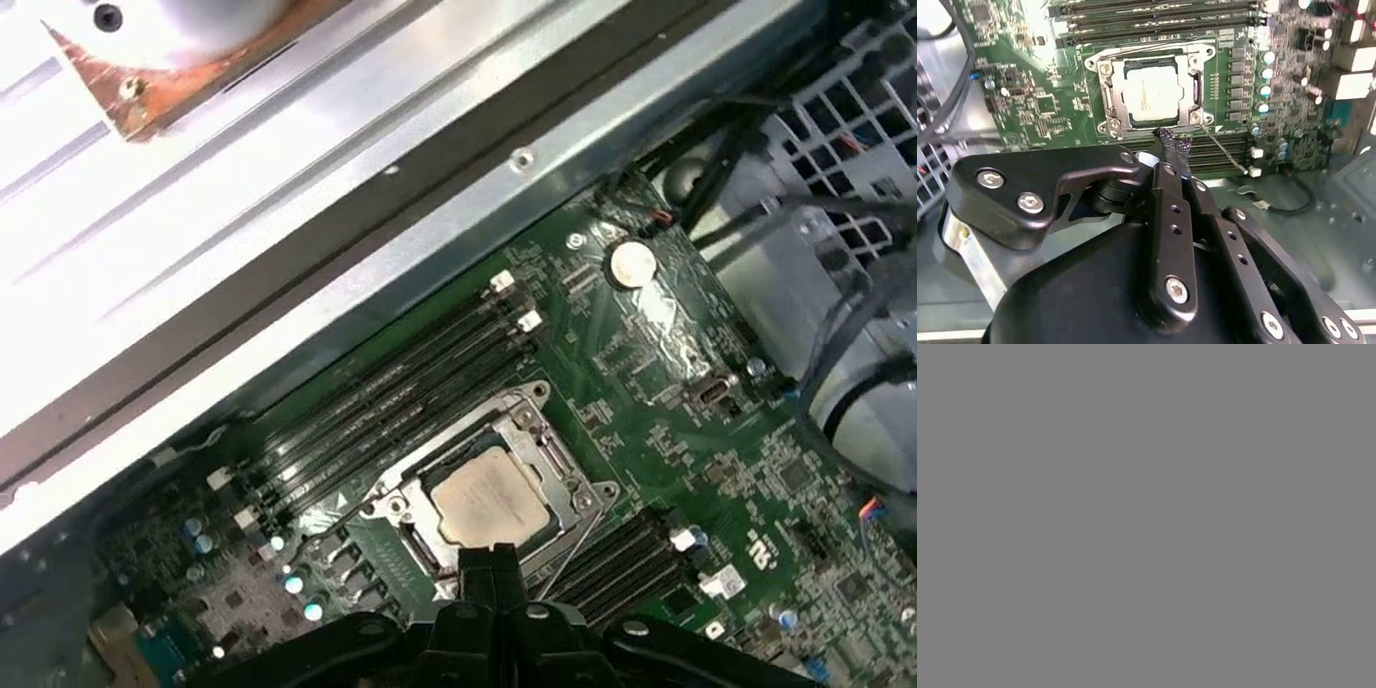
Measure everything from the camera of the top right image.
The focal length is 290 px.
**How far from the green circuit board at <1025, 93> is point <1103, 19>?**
Roughly 0.084 m.

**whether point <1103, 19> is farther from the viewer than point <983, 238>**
Yes.

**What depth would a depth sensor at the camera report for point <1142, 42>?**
Roughly 0.216 m.

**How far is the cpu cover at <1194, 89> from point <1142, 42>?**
Roughly 0.055 m.

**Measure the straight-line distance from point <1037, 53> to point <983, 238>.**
Roughly 0.194 m.

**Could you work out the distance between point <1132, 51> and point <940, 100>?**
Roughly 0.184 m.

